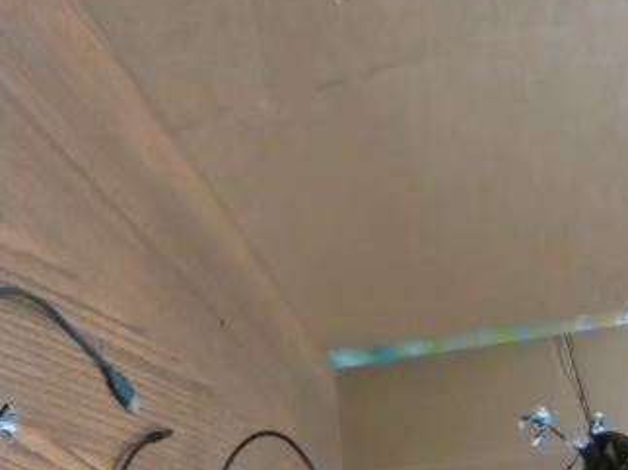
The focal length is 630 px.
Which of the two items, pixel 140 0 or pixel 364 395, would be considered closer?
pixel 140 0

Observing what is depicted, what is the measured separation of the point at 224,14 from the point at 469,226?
1.604ft

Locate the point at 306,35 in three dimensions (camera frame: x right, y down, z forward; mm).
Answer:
(-8, -195, 620)

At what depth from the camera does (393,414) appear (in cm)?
122.8

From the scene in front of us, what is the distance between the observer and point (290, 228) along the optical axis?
35.04 inches

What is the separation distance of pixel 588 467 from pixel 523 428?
1.150 m

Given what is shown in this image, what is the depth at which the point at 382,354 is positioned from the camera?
4.213ft

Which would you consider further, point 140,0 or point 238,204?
point 238,204

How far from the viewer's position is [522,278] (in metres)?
1.057

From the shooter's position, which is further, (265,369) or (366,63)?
(265,369)

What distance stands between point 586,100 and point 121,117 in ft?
1.662

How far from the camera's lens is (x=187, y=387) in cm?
60.5

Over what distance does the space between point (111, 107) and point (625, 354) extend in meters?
1.018

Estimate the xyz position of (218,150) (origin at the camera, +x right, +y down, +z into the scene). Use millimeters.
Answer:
(-114, -100, 746)

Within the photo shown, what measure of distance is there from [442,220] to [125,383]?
0.547 metres

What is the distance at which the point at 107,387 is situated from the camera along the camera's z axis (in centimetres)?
46.7

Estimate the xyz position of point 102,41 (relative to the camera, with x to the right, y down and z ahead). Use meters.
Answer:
(-0.198, -0.181, 0.580)

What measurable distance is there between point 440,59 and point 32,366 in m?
0.487

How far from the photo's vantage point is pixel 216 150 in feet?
2.447

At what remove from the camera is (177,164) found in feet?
2.286

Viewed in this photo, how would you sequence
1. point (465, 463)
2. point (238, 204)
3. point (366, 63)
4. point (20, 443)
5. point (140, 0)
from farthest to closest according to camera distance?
point (465, 463)
point (238, 204)
point (366, 63)
point (140, 0)
point (20, 443)

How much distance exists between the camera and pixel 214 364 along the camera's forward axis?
2.241 ft

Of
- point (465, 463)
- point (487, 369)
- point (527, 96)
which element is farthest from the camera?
point (487, 369)
